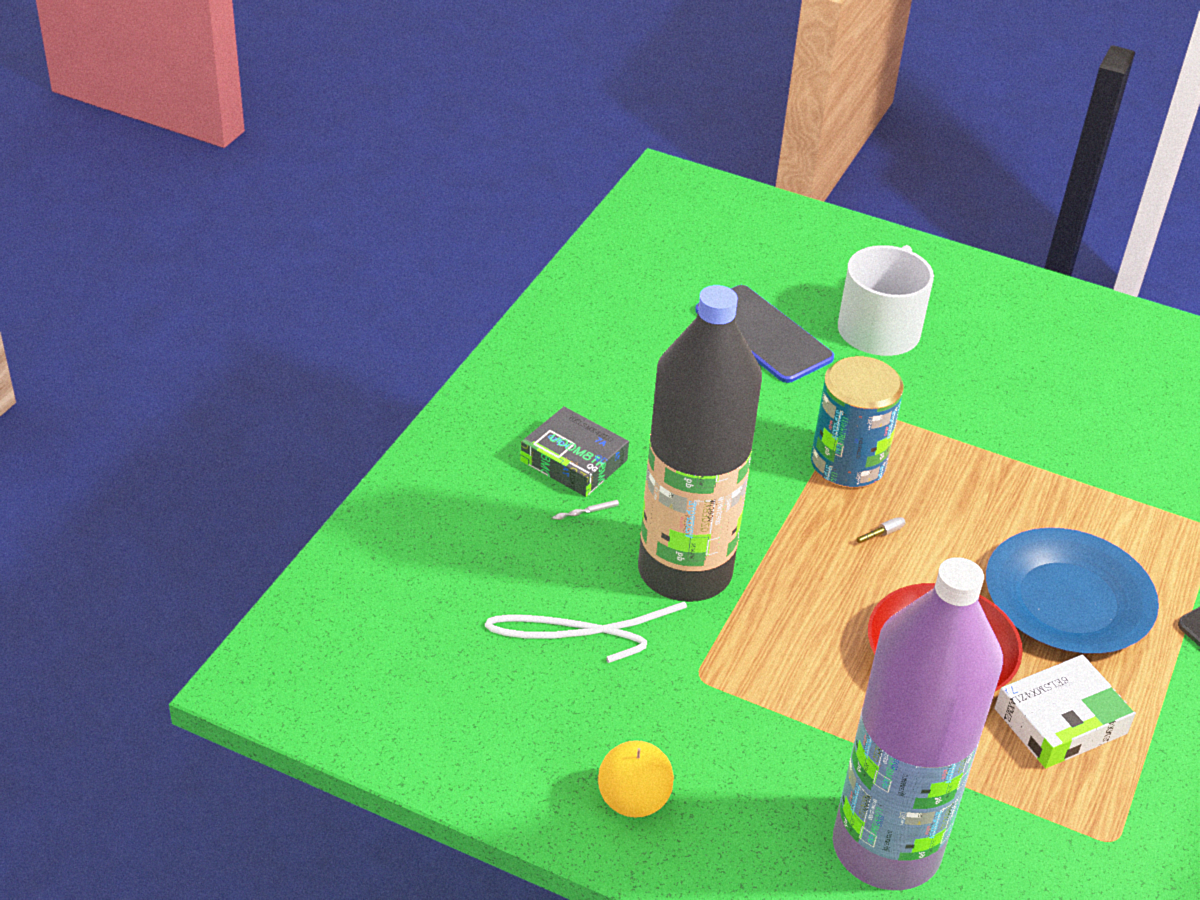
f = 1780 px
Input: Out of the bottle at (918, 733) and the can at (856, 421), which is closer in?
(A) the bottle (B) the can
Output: A
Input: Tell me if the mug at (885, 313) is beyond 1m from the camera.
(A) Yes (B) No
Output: A
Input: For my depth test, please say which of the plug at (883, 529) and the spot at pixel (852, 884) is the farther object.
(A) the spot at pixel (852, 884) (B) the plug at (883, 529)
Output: B
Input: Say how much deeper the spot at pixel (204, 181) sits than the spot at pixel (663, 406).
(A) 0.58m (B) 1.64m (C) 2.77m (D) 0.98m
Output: B
